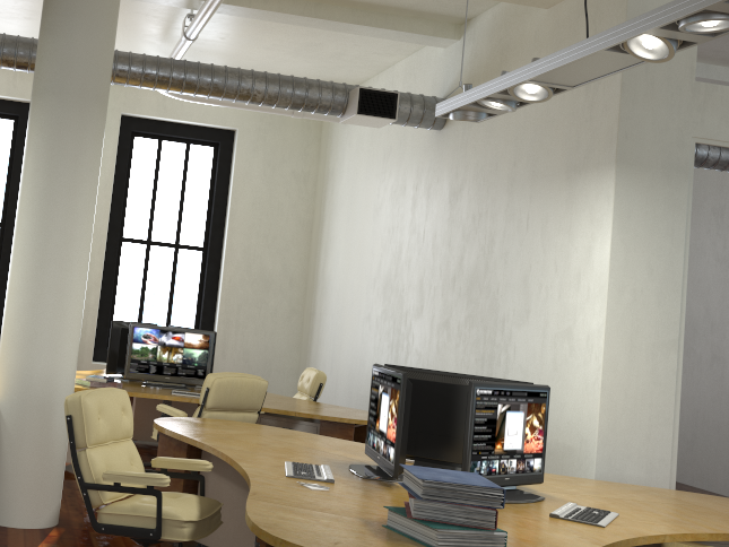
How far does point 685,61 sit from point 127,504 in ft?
16.2

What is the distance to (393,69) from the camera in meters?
11.4

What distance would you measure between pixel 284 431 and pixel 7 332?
1957 millimetres

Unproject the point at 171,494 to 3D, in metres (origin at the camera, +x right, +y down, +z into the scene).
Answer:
(-1.00, 1.15, 5.20)

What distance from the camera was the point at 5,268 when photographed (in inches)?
491

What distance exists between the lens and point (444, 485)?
151 inches

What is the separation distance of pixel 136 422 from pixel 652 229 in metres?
5.48

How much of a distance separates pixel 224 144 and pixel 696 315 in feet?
21.0

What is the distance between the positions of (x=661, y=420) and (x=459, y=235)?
270cm

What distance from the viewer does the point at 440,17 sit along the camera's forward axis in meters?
9.59

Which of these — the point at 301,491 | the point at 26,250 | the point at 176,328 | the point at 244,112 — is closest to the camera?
the point at 301,491

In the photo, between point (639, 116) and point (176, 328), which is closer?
point (639, 116)

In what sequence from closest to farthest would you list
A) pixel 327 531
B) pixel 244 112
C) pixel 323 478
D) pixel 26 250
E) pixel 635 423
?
pixel 327 531
pixel 323 478
pixel 26 250
pixel 635 423
pixel 244 112

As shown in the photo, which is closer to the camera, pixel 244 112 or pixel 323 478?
pixel 323 478

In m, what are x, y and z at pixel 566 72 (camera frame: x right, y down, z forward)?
(1.01, -1.03, 5.39)

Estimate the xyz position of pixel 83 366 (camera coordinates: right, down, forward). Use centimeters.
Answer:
(-359, 122, 1261)

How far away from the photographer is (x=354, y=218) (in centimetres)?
1211

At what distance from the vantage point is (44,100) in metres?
6.23

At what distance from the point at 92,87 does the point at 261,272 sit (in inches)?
286

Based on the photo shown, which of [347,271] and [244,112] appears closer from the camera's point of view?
[347,271]

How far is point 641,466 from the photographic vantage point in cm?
720

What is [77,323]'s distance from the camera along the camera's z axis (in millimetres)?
6337

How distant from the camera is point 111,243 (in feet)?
42.5
